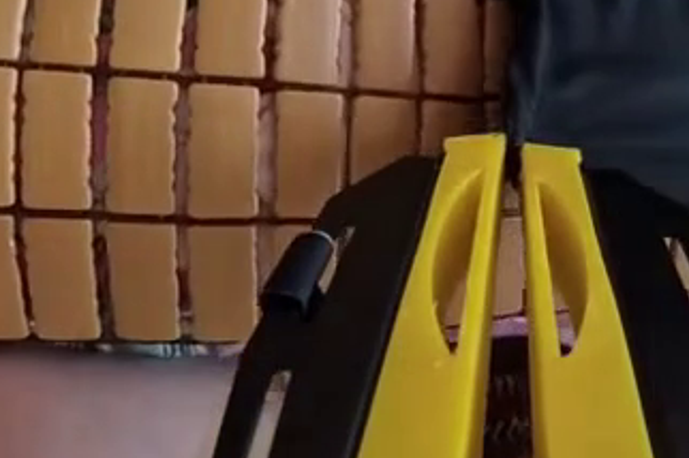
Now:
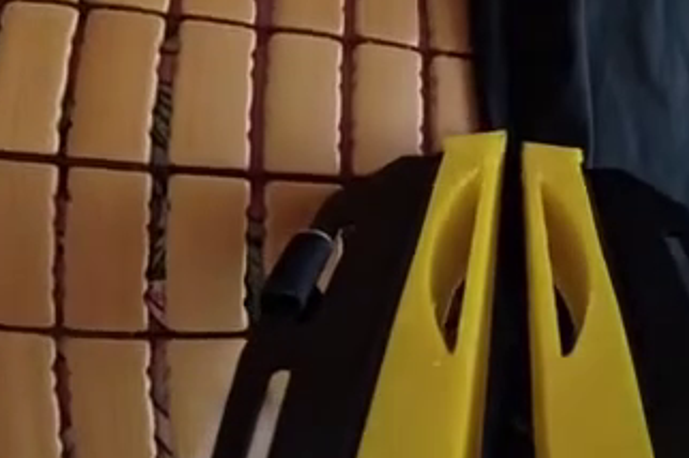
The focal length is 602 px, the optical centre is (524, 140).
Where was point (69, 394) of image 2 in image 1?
out of view
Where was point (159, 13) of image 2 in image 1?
out of view
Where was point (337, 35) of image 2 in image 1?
out of view
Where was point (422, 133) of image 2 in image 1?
out of view
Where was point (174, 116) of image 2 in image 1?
out of view
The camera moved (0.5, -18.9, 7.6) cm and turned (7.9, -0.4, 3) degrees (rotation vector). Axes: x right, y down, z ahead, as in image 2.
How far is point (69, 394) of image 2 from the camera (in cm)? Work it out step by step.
Same point in image 1: out of view, so can't triangulate
Estimated depth ≈ 10.8 cm
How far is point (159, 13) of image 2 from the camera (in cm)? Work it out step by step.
Same point in image 1: out of view, so can't triangulate
Estimated depth ≈ 13.6 cm
